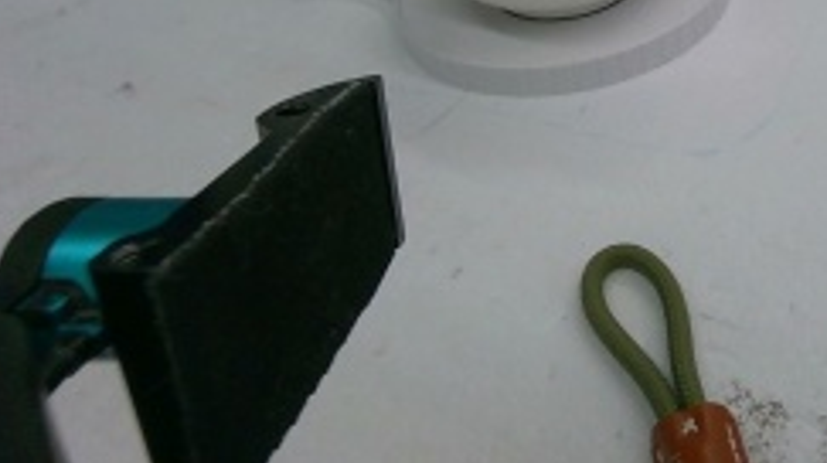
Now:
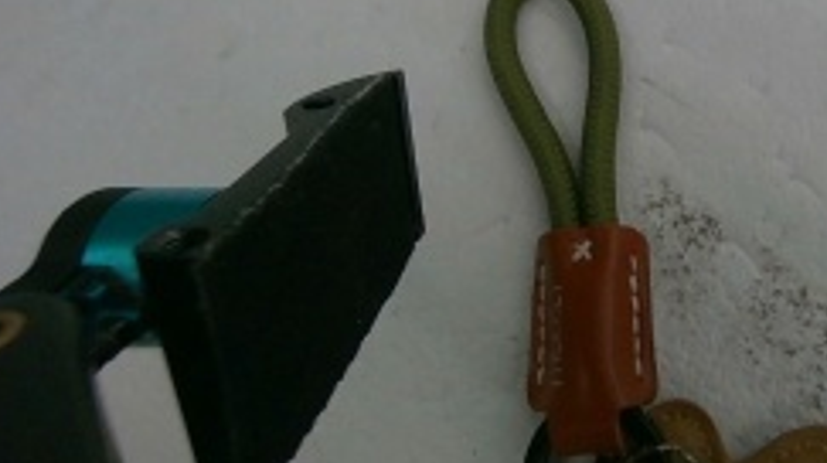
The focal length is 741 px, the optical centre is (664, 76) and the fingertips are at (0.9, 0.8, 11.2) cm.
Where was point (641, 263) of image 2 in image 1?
[735, 430]
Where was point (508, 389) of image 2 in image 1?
out of view
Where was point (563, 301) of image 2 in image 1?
out of view
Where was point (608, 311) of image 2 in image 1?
out of view
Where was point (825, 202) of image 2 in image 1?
out of view
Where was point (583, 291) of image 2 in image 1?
[696, 452]
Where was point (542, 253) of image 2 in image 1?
[656, 440]
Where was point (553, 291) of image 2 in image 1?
[672, 461]
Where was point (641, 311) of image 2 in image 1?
out of view
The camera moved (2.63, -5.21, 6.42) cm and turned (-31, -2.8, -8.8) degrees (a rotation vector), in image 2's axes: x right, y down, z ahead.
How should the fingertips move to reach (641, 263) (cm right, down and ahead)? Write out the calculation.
Same point in image 1: (735, 430)
Lens distortion: small
Without the rotation = (735, 430) rotated by (31, 2.8, 8.8) degrees = (743, 16)
Shift in y = 16 − 263 = -247 px
Pixels from centre = 16 − 76 = -60 px
Depth = (focal length × move down − pixels from centre × move ahead) / shift = (741 × (-5.21) − (-60) × 6.42) / (-247) = (-3860.61 − (-385.2)) / (-247) = -3475.41 / (-247) = 14.1 cm
Right of the camera = (x − centre x) × depth / focal length = (641 − 664) × 14.1 / 741 = -0.4 cm
Down from the camera = (y − centre y) × depth / focal length = (263 − 76) × 14.1 / 741 = 3.6 cm
From the fingertips = (right, down, depth) − fingertips = (-0.4, 3.6, 14.1) − (0.9, 0.8, 11.2) = (-1.3, 2.8, 2.9) cm
Would closing now pinch that exact spot? no
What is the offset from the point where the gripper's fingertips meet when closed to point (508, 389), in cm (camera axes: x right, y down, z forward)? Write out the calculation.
Same point in image 1: out of view, so can't triangulate
Depth by eye ≈ 14.4 cm
Right of the camera = (x − centre x) × depth / focal length = (508 − 664) × 14.4 / 741 = -3.0 cm
Down from the camera = (y − centre y) × depth / focal length = (389 − 76) × 14.4 / 741 = 6.1 cm
From the fingertips = (right, down, depth) − fingertips = (-3.0, 6.1, 14.4) − (0.9, 0.8, 11.2) = (-3.9, 5.3, 3.2) cm
Would closing now pinch that exact spot? no
